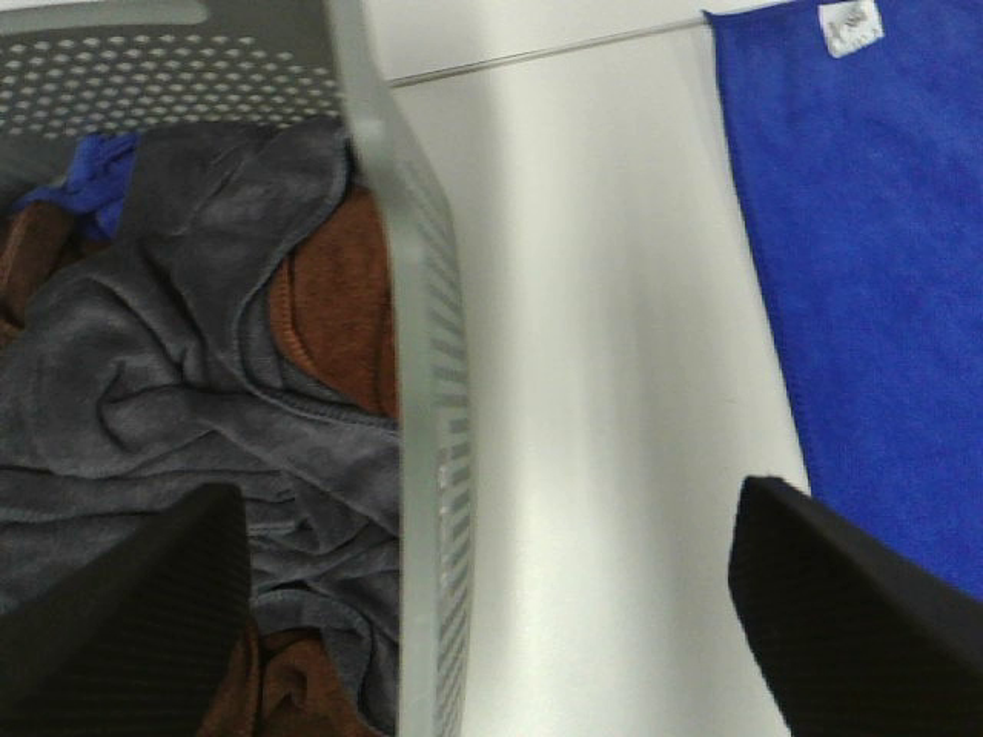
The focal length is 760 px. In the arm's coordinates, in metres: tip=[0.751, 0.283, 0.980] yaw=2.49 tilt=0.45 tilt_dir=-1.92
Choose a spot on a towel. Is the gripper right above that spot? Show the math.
Towel: at (857, 146)
Where the gripper would land: (552, 434)
Offset right in the image ≈ 0.147 m
Offset up in the image ≈ 0.142 m
Image right, in the arm's axes = (cos(yaw), sin(yaw)) = (cos(2.49), sin(2.49)) = (-0.795, 0.606)
Image up, in the arm's axes = (-sin(yaw), cos(yaw)) = (-0.606, -0.795)
Move = offset right * image right + offset up * image up = 0.147 * (-0.795, 0.606) + 0.142 * (-0.606, -0.795) = (-0.203, -0.024) m
New position = tip + move = (0.751, 0.283) + (-0.203, -0.024) = (0.548, 0.259) m
Length of the move = sqrt((-0.203)^2 + (-0.024)^2) = 0.204 m
Lined up (within 0.02 m)? 0.204 >= 0.02, so no
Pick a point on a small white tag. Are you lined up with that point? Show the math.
Small white tag: at (851, 23)
Where the gripper would land: (552, 434)
Offset right in the image ≈ 0.144 m
Offset up in the image ≈ 0.202 m
Image right, in the arm's axes = (cos(yaw), sin(yaw)) = (cos(2.49), sin(2.49)) = (-0.795, 0.606)
Image up, in the arm's axes = (-sin(yaw), cos(yaw)) = (-0.606, -0.795)
Move = offset right * image right + offset up * image up = 0.144 * (-0.795, 0.606) + 0.202 * (-0.606, -0.795) = (-0.237, -0.073) m
New position = tip + move = (0.751, 0.283) + (-0.237, -0.073) = (0.514, 0.210) m
Length of the move = sqrt((-0.237)^2 + (-0.073)^2) = 0.248 m
Lined up (within 0.02 m)? 0.248 >= 0.02, so no
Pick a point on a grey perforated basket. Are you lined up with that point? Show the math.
Grey perforated basket: at (114, 65)
Where the gripper would land: (552, 434)
Offset right in the image ≈ -0.170 m
Offset up in the image ≈ 0.150 m
Image right, in the arm's axes = (cos(yaw), sin(yaw)) = (cos(2.49), sin(2.49)) = (-0.795, 0.606)
Image up, in the arm's axes = (-sin(yaw), cos(yaw)) = (-0.606, -0.795)
Move = offset right * image right + offset up * image up = -0.170 * (-0.795, 0.606) + 0.150 * (-0.606, -0.795) = (0.044, -0.222) m
New position = tip + move = (0.751, 0.283) + (0.044, -0.222) = (0.795, 0.061) m
Length of the move = sqrt(0.044^2 + (-0.222)^2) = 0.226 m
Lined up (within 0.02 m)? 0.226 >= 0.02, so no
